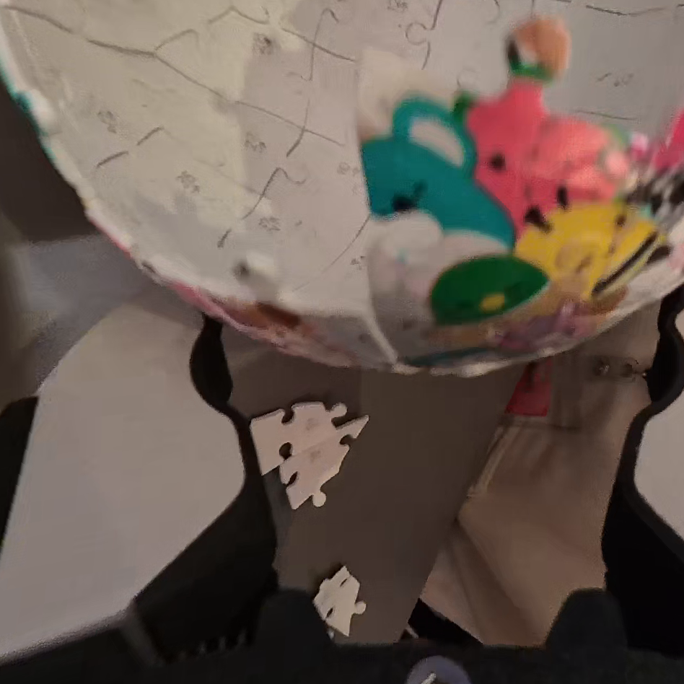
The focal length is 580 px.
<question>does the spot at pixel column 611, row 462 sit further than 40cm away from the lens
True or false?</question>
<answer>False.</answer>
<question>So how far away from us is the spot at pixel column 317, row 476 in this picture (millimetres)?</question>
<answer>238mm.</answer>
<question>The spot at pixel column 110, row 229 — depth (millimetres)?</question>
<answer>83mm.</answer>
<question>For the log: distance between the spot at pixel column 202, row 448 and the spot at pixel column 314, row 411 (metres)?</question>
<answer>0.139m.</answer>
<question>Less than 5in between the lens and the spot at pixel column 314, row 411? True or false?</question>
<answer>False.</answer>
